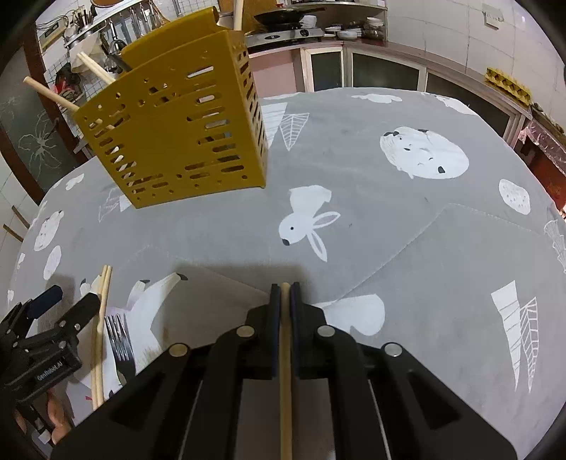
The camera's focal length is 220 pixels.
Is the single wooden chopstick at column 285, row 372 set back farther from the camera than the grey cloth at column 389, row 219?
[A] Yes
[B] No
[B]

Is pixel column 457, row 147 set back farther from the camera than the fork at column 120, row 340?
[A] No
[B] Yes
[B]

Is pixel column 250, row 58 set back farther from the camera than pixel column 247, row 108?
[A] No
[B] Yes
[B]

